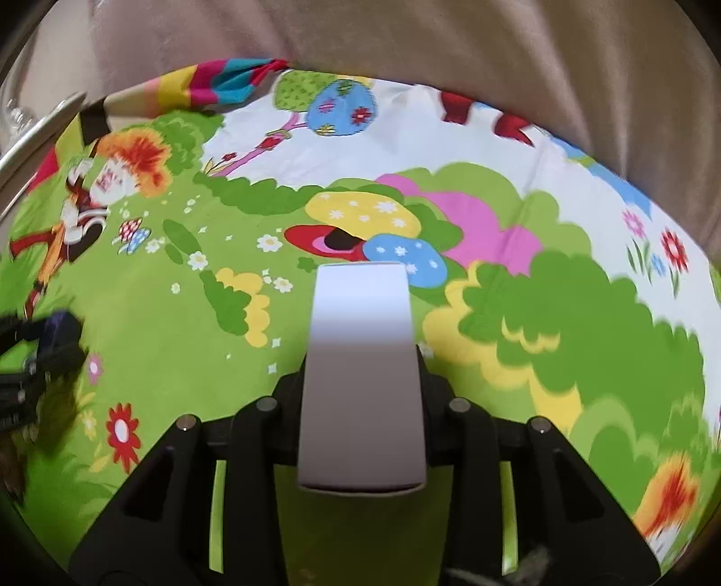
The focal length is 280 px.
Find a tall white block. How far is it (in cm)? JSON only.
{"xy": [363, 361], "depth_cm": 8.6}
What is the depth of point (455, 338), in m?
0.134
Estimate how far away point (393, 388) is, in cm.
7.9
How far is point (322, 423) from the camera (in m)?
0.073
